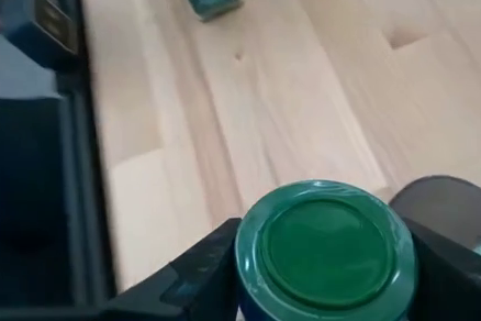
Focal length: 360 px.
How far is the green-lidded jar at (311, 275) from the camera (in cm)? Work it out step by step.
Real span ≈ 3.9 cm
Endpoints: (241, 282), (418, 265)
Span in pixels = √((418 - 241)² + (282 - 265)²) = 178 px
Depth = focal length · real span / span in pixels = 360 · 3.9 / 178 = 7.9 cm
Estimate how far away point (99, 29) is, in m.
0.322
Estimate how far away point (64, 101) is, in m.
0.288
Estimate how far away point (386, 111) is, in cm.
24.7
